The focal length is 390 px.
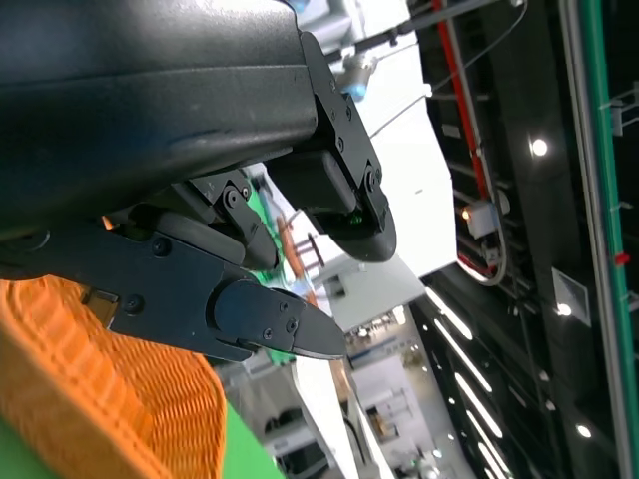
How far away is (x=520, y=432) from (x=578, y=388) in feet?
5.502

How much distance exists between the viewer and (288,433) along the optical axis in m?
1.308

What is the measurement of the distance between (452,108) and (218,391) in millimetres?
4744

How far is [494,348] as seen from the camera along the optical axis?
17.710ft

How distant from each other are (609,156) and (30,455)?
129.80 inches

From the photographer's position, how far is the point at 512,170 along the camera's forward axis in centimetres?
416.2

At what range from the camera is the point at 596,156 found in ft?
8.785

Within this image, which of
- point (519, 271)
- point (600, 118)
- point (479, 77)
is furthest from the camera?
point (519, 271)

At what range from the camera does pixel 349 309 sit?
1.478 metres

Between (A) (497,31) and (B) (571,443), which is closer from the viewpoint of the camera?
(A) (497,31)

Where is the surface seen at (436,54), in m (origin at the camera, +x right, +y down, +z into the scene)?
(1.227, -2.069, 4.299)

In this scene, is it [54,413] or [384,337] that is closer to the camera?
[54,413]

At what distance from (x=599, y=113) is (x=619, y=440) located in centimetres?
326.0

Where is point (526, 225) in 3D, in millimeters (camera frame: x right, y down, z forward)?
(2086, -162, 4035)

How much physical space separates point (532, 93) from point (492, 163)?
111.2 centimetres

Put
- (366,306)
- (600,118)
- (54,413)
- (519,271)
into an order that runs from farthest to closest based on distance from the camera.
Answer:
(519,271), (600,118), (366,306), (54,413)

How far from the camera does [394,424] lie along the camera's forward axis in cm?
499.8

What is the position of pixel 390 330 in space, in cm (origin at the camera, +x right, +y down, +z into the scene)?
(84.6, 118.3, 511.4)

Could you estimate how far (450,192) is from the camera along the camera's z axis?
2.288 meters

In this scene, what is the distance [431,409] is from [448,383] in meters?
0.478

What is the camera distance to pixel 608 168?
269.0 centimetres

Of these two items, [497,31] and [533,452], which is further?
[533,452]

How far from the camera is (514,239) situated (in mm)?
4549
